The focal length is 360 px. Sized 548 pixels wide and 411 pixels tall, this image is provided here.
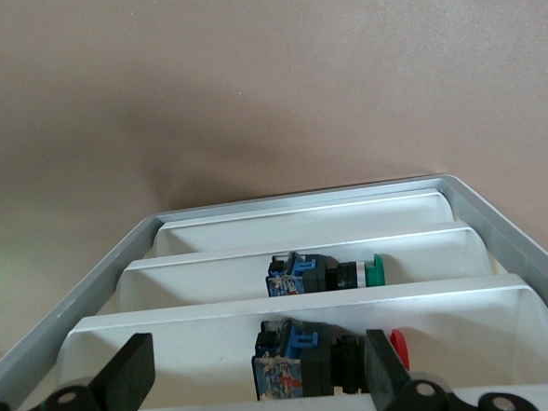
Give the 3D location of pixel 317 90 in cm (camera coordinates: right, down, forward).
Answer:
(3.6, -9.4, 29.6)

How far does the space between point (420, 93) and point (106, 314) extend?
0.28 m

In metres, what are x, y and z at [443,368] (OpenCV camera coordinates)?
(0.092, 0.088, 0.193)

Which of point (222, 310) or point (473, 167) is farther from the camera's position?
point (473, 167)

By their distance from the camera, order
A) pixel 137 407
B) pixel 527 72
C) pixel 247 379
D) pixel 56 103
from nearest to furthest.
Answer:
pixel 137 407, pixel 247 379, pixel 527 72, pixel 56 103

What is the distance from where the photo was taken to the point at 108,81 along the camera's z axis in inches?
12.31

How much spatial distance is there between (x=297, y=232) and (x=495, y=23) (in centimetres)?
22.1

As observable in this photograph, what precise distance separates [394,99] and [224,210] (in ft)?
0.58

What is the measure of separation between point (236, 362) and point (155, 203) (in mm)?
200

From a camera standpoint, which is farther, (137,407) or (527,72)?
(527,72)

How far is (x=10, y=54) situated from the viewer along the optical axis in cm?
31.3

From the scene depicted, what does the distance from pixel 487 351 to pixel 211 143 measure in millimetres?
255

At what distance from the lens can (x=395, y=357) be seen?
0.12 meters

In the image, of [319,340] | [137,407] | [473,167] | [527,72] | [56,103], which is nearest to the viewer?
[137,407]

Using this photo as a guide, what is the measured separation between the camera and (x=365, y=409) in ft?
0.42

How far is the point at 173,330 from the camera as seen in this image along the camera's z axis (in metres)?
0.20

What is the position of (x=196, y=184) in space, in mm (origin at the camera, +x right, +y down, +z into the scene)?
(-73, -20, 343)

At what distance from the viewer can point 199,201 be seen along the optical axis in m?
0.35

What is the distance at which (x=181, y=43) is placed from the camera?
0.29 metres

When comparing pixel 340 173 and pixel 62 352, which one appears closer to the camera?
pixel 62 352

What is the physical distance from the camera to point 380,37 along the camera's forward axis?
27.4cm

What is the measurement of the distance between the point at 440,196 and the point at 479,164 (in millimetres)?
50

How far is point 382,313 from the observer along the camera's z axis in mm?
186
